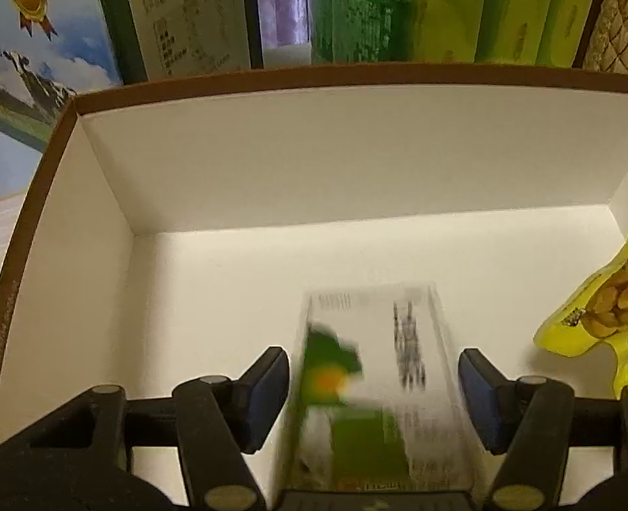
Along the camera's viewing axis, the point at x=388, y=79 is 0.225 metres out.
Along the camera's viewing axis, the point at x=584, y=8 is 0.346 metres out.
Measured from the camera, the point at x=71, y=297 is 0.215 metres away.
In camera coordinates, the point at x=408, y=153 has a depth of 0.265 metres.
